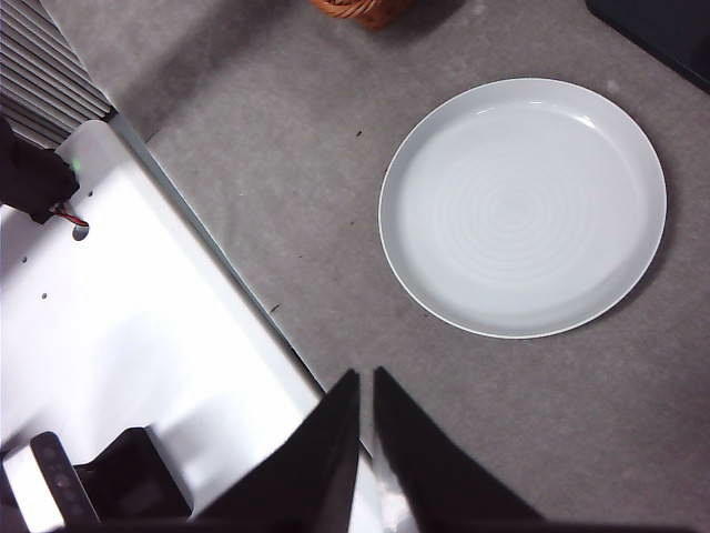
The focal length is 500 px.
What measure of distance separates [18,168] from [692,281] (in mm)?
530

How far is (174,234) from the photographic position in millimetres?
445

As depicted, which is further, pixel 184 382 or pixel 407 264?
pixel 184 382

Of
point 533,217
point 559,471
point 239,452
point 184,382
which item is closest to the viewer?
point 559,471

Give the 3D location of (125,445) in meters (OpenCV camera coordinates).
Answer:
(-0.184, 0.140, 0.390)

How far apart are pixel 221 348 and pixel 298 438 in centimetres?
33.2

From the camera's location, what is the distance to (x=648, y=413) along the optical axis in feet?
0.984

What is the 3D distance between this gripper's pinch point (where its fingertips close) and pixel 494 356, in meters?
0.231

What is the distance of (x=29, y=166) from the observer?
0.450m

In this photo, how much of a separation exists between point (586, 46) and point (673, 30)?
5.6cm

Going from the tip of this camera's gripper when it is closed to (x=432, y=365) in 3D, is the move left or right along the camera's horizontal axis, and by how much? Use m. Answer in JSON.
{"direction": "right", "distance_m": 0.046}

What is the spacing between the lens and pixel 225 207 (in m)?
0.435

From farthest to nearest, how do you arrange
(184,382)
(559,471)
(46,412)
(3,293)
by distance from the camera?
(3,293), (46,412), (184,382), (559,471)

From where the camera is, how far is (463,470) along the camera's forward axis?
77 millimetres

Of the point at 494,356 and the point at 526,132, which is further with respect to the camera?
the point at 526,132

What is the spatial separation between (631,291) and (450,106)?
0.179 metres

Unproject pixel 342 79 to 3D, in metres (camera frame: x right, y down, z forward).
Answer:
(-0.019, -0.159, 0.430)

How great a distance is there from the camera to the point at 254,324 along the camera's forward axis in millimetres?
398

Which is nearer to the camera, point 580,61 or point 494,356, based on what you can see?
point 494,356

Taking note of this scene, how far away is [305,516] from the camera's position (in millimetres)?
67

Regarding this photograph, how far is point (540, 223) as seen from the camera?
34.4 cm

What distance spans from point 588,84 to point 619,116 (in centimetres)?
4.2

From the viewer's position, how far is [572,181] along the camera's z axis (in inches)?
13.55

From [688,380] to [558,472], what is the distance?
0.309 ft

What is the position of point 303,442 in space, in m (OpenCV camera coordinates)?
(-0.010, 0.031, 0.086)

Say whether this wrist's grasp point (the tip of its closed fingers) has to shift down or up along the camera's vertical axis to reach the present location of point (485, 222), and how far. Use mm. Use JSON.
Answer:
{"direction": "up", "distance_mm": 60}

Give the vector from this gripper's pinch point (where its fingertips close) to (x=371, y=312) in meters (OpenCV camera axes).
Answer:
(0.004, 0.006, 0.247)
